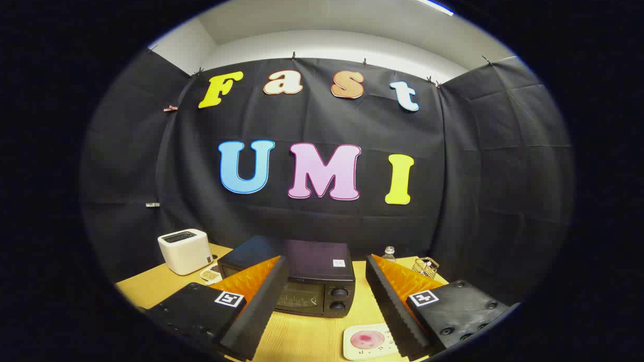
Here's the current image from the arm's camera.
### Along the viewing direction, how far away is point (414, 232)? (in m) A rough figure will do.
0.88 m

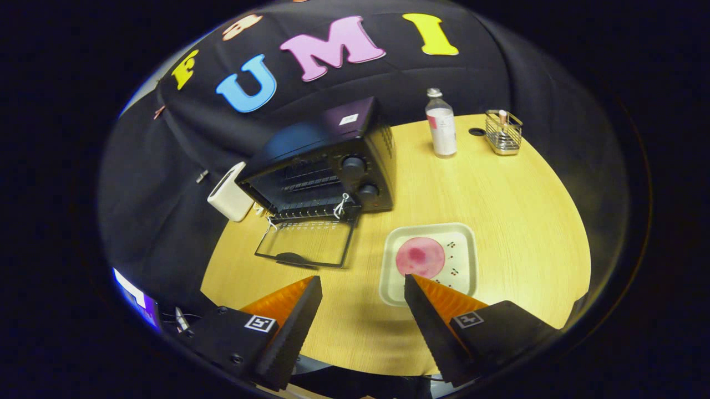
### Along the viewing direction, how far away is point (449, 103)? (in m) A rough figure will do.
0.58 m

